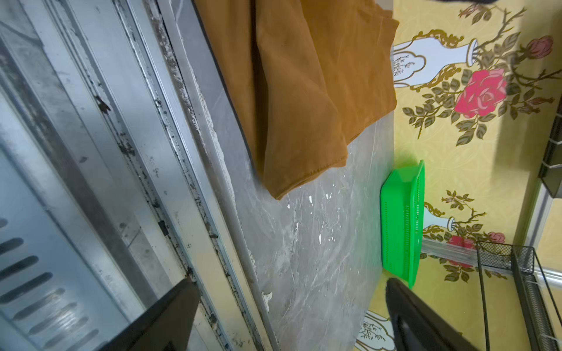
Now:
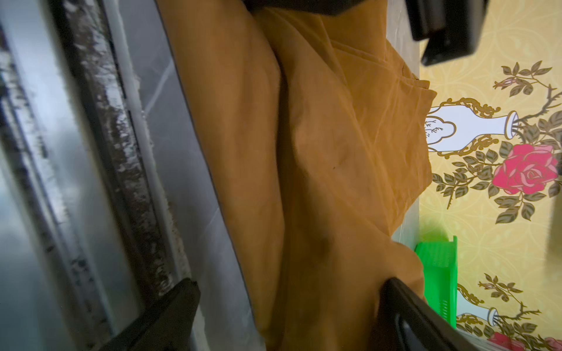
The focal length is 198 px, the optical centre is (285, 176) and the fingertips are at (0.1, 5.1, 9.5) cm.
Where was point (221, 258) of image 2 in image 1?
[228, 121]
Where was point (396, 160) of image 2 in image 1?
[359, 82]
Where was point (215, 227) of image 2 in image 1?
[223, 100]
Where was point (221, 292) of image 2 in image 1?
[231, 143]
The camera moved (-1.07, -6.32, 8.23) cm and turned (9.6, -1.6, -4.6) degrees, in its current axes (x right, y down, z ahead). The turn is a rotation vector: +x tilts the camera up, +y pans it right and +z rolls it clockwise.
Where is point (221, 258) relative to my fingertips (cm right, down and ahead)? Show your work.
Same point in image 1: (228, 121)
Lens distortion: small, but non-square pixels can throw off triangulation
Estimated depth ≈ 10.9 cm
Right of the camera ≈ -3.5 cm
Down from the camera ≈ 4.2 cm
Offset = (right, down, depth) − fingertips = (-3.5, 4.2, 10.9) − (0.1, 5.1, 9.5) = (-3.6, -0.9, 1.4) cm
Between the fingers? no
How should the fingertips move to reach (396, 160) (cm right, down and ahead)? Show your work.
Same point in image 1: (359, 82)
Lens distortion: small, but non-square pixels can throw off triangulation
Estimated depth ≈ 28.2 cm
Right of the camera = (x − centre x) × depth ÷ focal length = (396 − 285) × 28.2 ÷ 198 = 15.8 cm
Down from the camera = (y − centre y) × depth ÷ focal length = (160 − 176) × 28.2 ÷ 198 = -2.3 cm
Offset = (right, down, depth) − fingertips = (15.8, -2.3, 28.2) − (0.1, 5.1, 9.5) = (15.7, -7.4, 18.7) cm
Between the fingers? no
